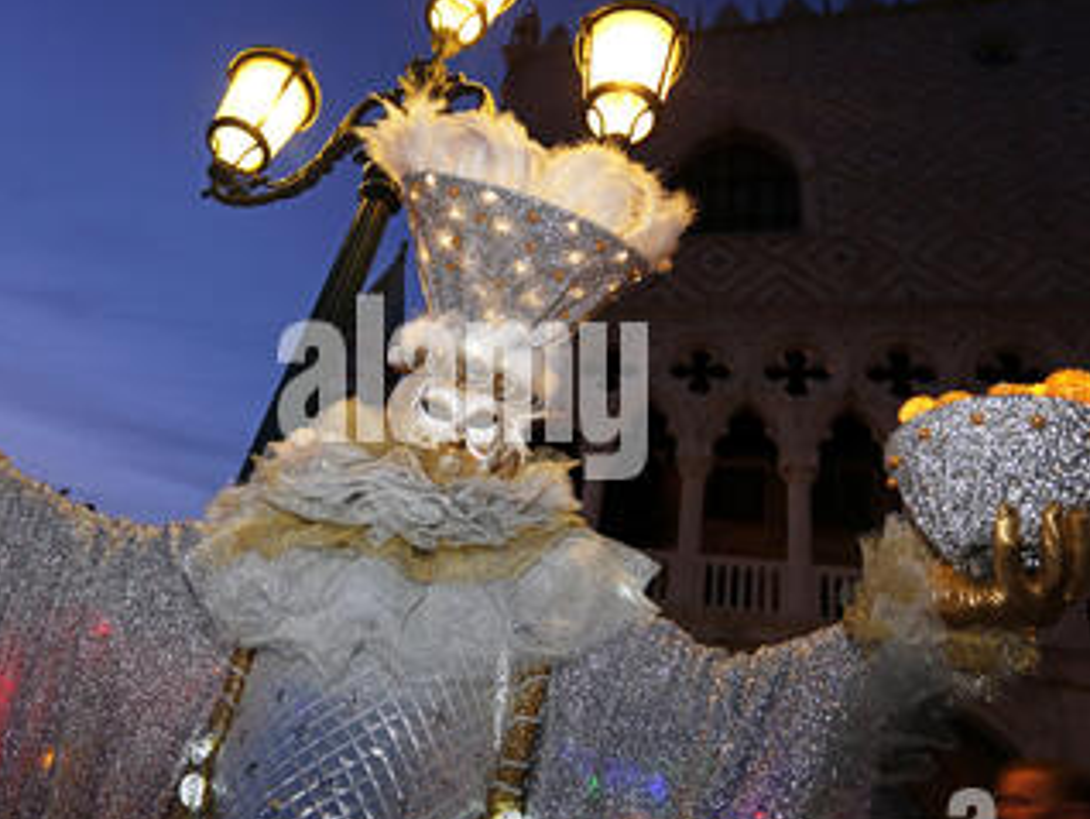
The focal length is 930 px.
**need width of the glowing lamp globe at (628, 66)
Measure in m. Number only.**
0.41

